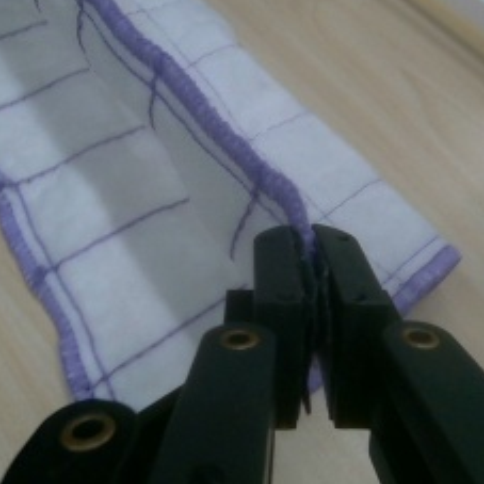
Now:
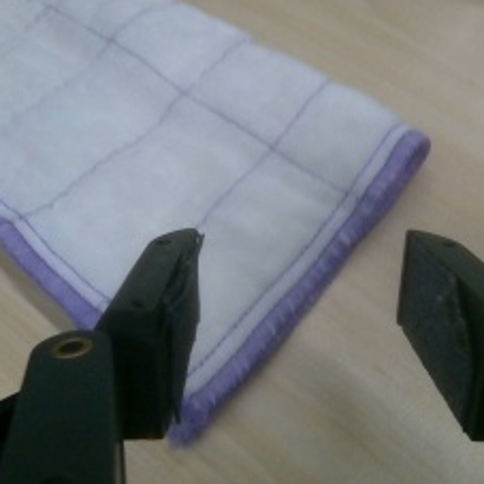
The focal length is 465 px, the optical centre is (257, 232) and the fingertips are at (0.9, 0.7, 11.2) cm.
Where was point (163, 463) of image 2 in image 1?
out of view
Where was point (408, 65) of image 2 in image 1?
[445, 180]
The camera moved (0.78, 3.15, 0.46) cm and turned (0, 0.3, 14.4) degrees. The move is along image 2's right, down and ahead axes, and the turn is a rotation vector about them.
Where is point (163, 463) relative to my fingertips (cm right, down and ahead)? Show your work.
In image 1: out of view, so can't triangulate
Depth ≈ 12.9 cm
Right of the camera = (x − centre x) × depth / focal length = (163 − 257) × 12.9 / 465 = -2.6 cm
Down from the camera = (y − centre y) × depth / focal length = (463 − 232) × 12.9 / 465 = 6.4 cm
From the fingertips = (right, down, depth) − fingertips = (-2.6, 6.4, 12.9) − (0.9, 0.7, 11.2) = (-3.5, 5.7, 1.7) cm
Is that point where the fingertips would close? no
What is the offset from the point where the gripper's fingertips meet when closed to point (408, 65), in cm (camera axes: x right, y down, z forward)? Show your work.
In image 1: (445, 180)
Lens distortion: small
Corrected for the turn = (445, 180) rotated by (0, -0.3, -14.4) degrees = (423, 135)
Shift in y = 135 − 65 = 70 px
Pixels from centre = 135 − 232 = -97 px
Depth = (focal length × move down − pixels from centre × move ahead) / shift = (465 × 3.15 − (-97) × 0.46) / 70 = (1464.75 − (-44.62)) / 70 = 1509.37 / 70 = 21.6 cm
Right of the camera = (x − centre x) × depth / focal length = (408 − 257) × 21.6 / 465 = 7.0 cm
Down from the camera = (y − centre y) × depth / focal length = (65 − 232) × 21.6 / 465 = -7.8 cm
From the fingertips = (right, down, depth) − fingertips = (7.0, -7.8, 21.6) − (0.9, 0.7, 11.2) = (6.1, -8.5, 10.4) cm
Is that point where the fingertips would close? no
